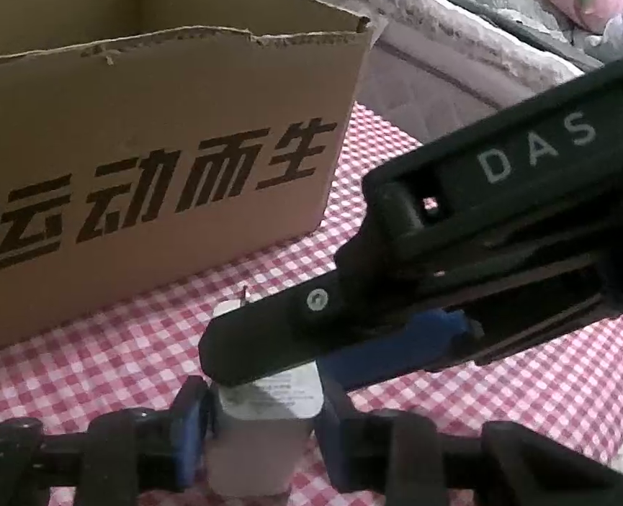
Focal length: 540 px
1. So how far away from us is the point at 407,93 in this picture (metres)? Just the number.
0.669
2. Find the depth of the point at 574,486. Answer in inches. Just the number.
2.8
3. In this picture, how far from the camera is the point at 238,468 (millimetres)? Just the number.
139
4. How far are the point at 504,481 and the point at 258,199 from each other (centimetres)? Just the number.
17.2
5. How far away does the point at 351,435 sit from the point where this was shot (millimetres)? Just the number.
104
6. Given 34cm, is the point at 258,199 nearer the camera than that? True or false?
True.
